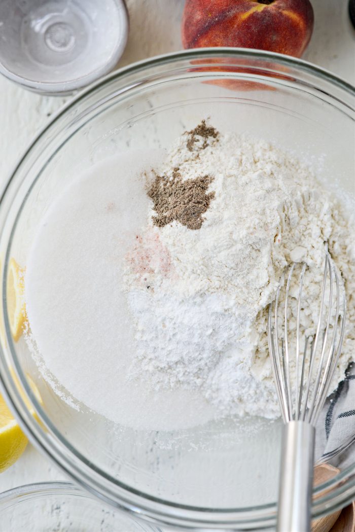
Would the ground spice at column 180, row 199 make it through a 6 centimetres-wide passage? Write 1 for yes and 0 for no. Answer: 1
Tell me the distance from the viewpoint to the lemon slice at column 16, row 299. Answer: 46.6 centimetres.
